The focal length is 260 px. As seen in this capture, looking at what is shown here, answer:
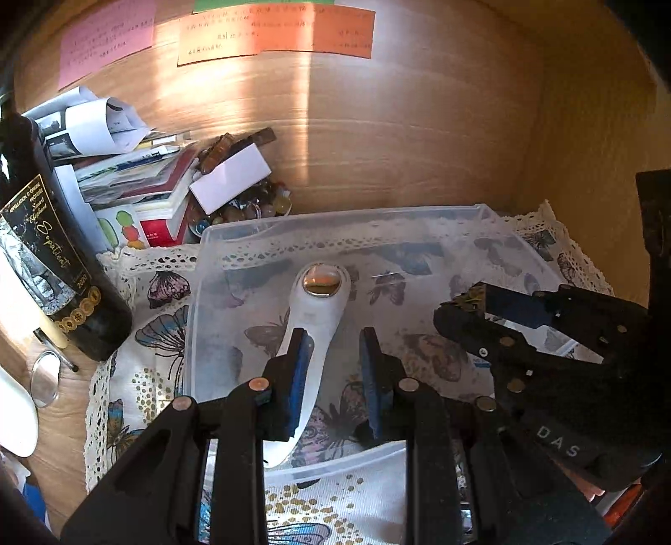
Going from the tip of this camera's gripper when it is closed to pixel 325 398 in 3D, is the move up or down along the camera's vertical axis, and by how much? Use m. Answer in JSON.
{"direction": "down", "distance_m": 0.048}

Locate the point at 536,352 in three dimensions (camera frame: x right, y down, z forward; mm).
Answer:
(83, 34, 79)

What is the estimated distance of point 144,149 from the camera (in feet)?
0.48

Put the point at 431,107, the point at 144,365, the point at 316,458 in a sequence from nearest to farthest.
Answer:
the point at 316,458 < the point at 144,365 < the point at 431,107

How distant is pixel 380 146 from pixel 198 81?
224 mm

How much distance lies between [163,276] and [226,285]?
61 millimetres

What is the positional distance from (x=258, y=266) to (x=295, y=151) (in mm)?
139

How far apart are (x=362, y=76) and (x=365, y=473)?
1.142 feet

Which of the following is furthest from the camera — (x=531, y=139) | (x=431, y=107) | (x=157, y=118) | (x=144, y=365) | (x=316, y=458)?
(x=531, y=139)

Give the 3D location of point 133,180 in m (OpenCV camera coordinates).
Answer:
(-0.150, -0.067, 0.139)

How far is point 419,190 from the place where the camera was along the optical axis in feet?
1.13

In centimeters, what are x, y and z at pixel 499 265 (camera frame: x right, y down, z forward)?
(19.8, -0.7, 26.7)

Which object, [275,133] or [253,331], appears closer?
[253,331]

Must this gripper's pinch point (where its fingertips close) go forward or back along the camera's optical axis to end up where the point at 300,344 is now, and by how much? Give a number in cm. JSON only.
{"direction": "back", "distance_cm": 2.5}

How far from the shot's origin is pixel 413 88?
239 mm

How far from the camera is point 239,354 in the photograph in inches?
6.66

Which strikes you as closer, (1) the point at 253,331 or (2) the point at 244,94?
(1) the point at 253,331

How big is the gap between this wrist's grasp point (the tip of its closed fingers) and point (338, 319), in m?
0.04

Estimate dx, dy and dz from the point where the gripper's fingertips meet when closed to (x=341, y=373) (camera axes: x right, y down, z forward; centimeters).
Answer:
(0.4, 3.5, 3.6)

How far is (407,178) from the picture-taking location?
0.33m

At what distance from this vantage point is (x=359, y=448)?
5.04 inches

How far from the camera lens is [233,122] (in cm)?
22.5

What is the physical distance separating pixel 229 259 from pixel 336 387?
137 mm

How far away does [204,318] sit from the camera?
0.18 meters

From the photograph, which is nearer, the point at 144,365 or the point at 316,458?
the point at 316,458

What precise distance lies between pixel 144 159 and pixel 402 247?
26.0cm

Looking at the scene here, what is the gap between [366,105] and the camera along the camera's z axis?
0.25m
